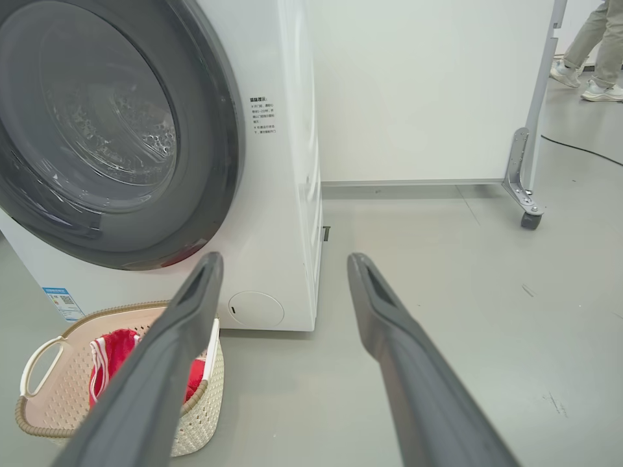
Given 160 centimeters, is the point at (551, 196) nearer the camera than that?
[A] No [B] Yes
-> B
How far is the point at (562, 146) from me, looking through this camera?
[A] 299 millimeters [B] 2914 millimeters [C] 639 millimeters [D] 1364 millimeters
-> D
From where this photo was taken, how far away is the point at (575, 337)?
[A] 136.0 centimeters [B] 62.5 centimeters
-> B
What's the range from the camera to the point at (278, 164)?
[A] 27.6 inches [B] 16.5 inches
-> B
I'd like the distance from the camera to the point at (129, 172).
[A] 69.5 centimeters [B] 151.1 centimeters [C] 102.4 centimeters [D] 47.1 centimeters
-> D
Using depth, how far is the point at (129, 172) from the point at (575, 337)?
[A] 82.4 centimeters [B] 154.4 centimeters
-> A
